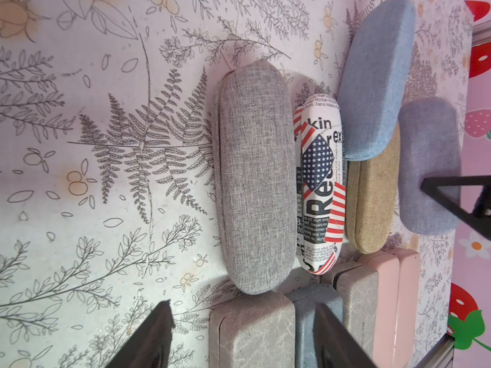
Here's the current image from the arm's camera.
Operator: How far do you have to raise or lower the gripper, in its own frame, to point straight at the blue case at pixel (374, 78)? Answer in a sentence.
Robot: The up/down move of the end effector in its own frame that lines it up with the blue case at pixel (374, 78) is 2.6 inches up.
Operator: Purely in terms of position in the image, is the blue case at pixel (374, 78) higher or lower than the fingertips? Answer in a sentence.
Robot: In the image, the blue case at pixel (374, 78) appears higher than the fingertips.
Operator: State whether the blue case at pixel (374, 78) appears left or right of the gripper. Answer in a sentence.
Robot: Horizontally, the blue case at pixel (374, 78) is offset from the gripper to the right.
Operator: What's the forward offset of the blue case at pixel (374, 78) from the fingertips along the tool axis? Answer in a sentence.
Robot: Along the tool axis, the blue case at pixel (374, 78) sits beyond the tool tip by 7.0 inches.
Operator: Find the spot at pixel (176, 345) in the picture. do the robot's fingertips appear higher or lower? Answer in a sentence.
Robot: The robot's fingertips are higher in the picture.
